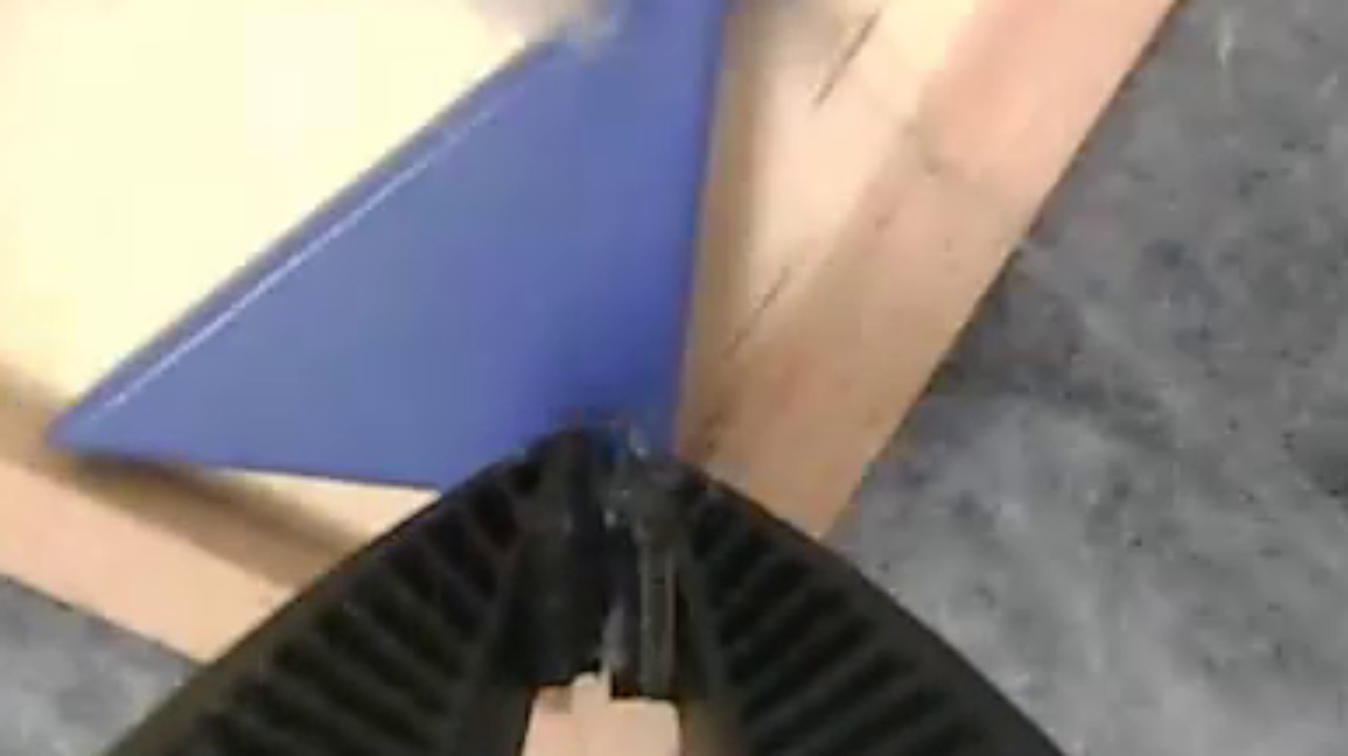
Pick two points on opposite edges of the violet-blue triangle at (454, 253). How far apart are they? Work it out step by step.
True size ~ 2.7 cm
Endpoints: (383, 162), (585, 421)
Apparent size = sqrt((585 - 383)**2 + (421 - 162)**2) = 328 px
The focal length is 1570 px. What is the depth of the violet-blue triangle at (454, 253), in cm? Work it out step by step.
Distance from the camera = focal length * true size / apparent size = 1570 * 2.7 / 328 = 12.9 cm
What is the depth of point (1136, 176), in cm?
12.3
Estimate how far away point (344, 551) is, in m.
0.13
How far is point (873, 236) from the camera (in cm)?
11.8
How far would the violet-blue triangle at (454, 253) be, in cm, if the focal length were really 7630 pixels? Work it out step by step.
Distance from the camera = focal length * true size / apparent size = 7630 * 2.7 / 328 = 62.8 cm
